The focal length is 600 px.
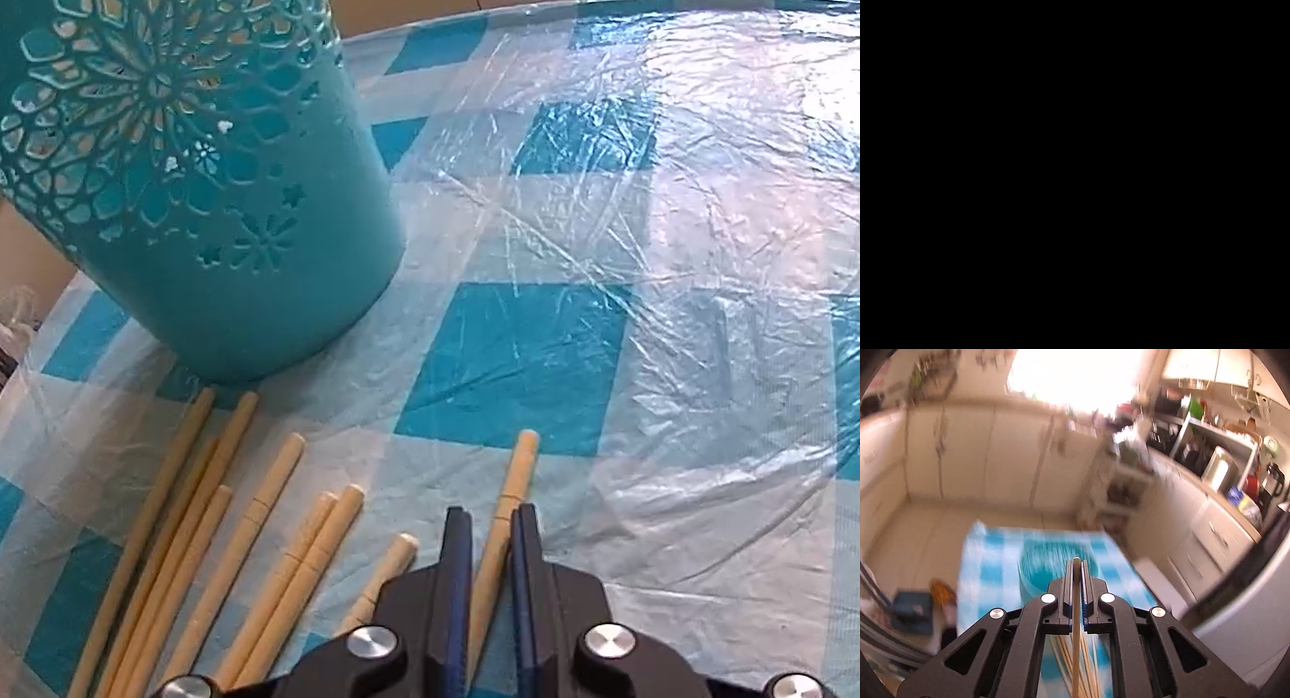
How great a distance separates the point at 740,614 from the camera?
0.095 metres

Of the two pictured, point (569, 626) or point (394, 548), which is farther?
point (394, 548)

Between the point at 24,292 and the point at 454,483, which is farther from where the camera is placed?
the point at 24,292

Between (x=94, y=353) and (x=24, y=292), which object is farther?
(x=24, y=292)

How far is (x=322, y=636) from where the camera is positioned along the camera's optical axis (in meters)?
0.126

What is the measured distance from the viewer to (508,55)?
0.941 feet

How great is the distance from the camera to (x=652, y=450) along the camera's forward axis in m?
0.126

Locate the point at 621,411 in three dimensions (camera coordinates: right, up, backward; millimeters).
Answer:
(45, -15, -136)

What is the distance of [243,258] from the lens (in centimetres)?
16.0

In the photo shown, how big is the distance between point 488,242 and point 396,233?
3.3 cm

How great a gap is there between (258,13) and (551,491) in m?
0.134

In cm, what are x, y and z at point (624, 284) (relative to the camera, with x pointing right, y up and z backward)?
(5.4, 1.9, -16.2)

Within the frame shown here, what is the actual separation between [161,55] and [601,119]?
0.169 meters

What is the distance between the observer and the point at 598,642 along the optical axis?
0.072m

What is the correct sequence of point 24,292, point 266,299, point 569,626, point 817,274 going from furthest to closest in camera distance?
point 24,292 → point 266,299 → point 817,274 → point 569,626

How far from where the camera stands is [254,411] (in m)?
0.184

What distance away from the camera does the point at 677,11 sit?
265 millimetres

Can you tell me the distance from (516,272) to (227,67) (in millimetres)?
103

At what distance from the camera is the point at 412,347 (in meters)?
0.176

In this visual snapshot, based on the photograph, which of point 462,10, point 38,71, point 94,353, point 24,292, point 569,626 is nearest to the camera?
point 569,626

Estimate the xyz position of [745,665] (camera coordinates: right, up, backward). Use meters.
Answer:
(0.057, -0.059, -0.088)

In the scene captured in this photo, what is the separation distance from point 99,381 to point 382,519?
16.6cm

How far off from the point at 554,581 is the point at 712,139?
17.1 cm
